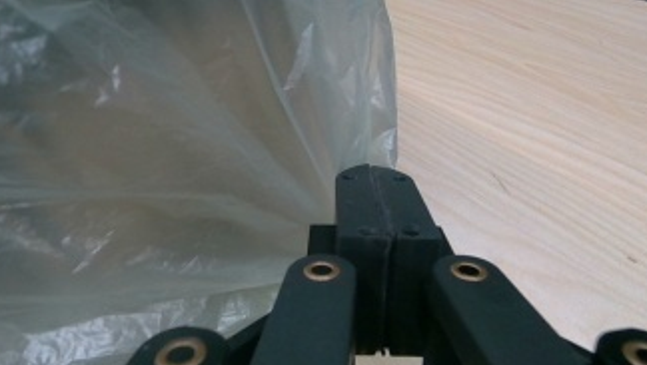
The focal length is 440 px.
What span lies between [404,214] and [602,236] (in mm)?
229

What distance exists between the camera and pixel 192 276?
248 mm

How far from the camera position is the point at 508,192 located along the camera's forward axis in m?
0.30

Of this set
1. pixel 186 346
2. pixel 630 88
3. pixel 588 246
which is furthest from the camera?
pixel 630 88

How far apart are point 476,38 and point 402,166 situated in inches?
7.79

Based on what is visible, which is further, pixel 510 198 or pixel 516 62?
pixel 516 62

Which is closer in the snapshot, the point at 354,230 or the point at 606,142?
the point at 354,230

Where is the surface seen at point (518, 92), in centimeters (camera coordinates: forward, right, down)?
(36.9, 16.8, -7.8)

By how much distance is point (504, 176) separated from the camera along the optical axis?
306mm

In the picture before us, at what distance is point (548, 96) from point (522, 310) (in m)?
0.35

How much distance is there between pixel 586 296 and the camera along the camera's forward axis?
0.24 metres

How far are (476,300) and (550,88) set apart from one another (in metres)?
0.36

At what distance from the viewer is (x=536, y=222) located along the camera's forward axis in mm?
276

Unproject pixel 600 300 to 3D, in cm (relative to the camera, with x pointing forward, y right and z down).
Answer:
(23.4, 15.1, 6.4)

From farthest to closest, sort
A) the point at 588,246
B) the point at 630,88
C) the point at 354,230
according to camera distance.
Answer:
the point at 630,88, the point at 588,246, the point at 354,230

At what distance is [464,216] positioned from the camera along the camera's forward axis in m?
0.29

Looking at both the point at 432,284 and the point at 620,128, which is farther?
the point at 620,128

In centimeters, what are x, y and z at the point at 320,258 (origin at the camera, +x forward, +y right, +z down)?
(7.9, 0.0, 1.4)

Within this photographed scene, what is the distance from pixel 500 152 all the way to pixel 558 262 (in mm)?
99

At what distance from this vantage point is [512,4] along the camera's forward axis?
47.6 cm

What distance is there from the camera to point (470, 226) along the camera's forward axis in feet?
0.93

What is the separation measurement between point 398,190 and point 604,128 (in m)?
0.29

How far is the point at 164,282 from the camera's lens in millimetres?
246
